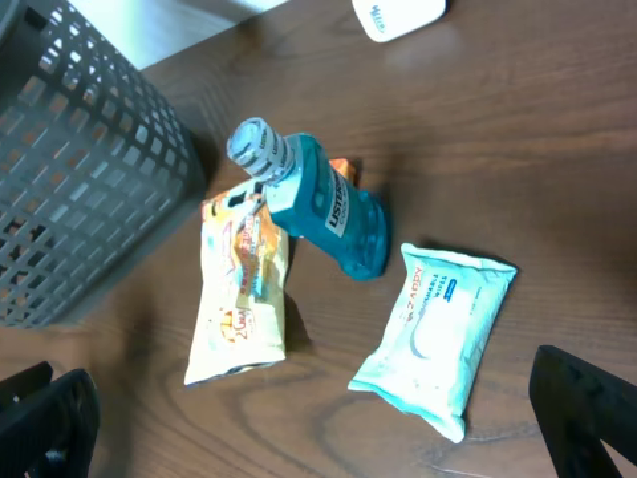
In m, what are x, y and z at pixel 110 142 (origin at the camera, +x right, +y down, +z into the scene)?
(-0.212, -0.098, 0.429)

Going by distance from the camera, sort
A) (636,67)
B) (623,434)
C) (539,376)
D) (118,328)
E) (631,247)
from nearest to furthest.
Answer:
1. (623,434)
2. (539,376)
3. (631,247)
4. (636,67)
5. (118,328)

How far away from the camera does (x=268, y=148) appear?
0.857 ft

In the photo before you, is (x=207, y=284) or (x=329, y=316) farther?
(x=207, y=284)

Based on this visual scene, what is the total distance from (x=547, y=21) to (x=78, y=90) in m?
0.432

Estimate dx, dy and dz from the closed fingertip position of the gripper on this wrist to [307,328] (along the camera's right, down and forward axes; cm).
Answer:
(-0.6, 4.7, 29.6)

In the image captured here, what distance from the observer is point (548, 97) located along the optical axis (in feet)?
1.171

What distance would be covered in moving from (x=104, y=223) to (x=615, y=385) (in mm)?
511

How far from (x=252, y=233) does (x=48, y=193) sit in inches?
8.61

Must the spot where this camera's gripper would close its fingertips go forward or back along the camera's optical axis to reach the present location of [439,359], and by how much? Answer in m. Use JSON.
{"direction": "forward", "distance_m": 0.197}

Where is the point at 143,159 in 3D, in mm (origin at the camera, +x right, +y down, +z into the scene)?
(-192, -87, 464)

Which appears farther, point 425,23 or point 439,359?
point 425,23

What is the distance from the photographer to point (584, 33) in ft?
1.191

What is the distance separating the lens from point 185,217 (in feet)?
1.796

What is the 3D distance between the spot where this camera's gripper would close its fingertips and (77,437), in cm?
4.6

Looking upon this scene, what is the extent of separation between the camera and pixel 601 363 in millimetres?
268

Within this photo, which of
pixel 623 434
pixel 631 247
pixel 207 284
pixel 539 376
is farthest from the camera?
pixel 207 284

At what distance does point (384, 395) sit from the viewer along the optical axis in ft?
1.001

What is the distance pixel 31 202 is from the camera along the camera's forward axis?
1.398 feet

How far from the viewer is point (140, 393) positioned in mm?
474

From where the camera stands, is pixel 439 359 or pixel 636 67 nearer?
pixel 439 359

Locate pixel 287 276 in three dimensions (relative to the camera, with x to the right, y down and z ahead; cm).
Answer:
(-3.1, 3.8, 42.8)

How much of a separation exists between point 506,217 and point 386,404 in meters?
0.169

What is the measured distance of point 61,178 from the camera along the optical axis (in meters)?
0.423

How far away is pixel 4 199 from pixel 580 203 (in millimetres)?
507

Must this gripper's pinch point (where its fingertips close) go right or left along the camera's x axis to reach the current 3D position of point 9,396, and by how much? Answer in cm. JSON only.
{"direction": "left", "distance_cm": 26.7}

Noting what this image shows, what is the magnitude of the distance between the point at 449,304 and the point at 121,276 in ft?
1.480
